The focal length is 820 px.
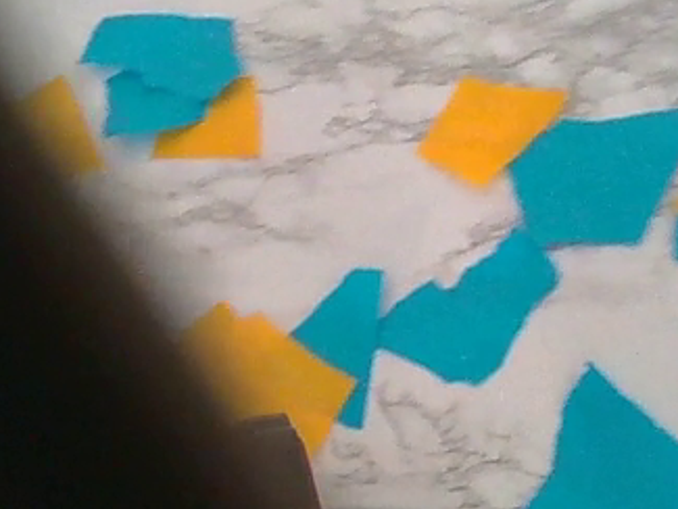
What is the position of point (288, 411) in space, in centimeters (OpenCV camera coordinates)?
(-1.9, 6.1, 31.6)

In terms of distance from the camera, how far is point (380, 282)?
1.114ft

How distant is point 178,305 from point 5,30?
0.705 ft

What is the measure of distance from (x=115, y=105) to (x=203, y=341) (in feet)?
0.471

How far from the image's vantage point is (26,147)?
404mm

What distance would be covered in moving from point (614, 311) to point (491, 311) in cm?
4.7

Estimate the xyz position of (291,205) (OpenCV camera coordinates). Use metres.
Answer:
(-0.021, -0.022, 0.366)

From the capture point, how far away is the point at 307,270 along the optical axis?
0.348 m

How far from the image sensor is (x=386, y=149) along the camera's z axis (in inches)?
14.74

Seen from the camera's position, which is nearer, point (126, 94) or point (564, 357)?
point (564, 357)

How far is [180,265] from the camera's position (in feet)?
1.176

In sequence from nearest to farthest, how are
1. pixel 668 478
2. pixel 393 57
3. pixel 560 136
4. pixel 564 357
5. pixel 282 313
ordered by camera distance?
pixel 668 478
pixel 564 357
pixel 282 313
pixel 560 136
pixel 393 57

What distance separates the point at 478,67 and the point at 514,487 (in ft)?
0.651

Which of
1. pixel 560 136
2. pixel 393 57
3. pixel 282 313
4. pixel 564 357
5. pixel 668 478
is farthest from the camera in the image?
pixel 393 57

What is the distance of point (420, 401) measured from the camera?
312mm

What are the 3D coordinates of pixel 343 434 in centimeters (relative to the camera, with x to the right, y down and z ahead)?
(0.2, 6.8, 30.9)

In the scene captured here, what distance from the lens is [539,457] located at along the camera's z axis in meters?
0.295

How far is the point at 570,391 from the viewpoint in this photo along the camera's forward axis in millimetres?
306

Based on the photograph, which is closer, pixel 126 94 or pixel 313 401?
pixel 313 401

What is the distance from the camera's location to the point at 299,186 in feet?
1.218

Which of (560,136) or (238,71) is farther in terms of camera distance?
(238,71)

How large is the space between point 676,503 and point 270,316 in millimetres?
167

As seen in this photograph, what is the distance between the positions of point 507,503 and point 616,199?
0.137 m
